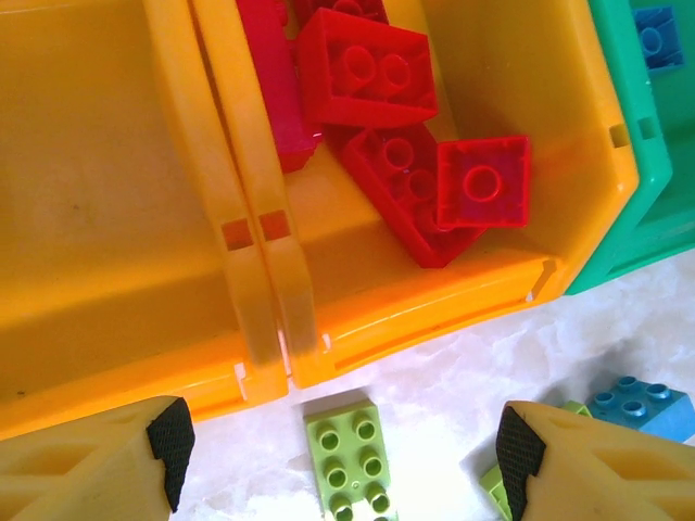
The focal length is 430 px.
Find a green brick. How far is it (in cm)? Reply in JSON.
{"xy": [342, 429], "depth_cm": 18.2}
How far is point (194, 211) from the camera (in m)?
0.177
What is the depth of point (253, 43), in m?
0.153
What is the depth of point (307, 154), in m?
0.165
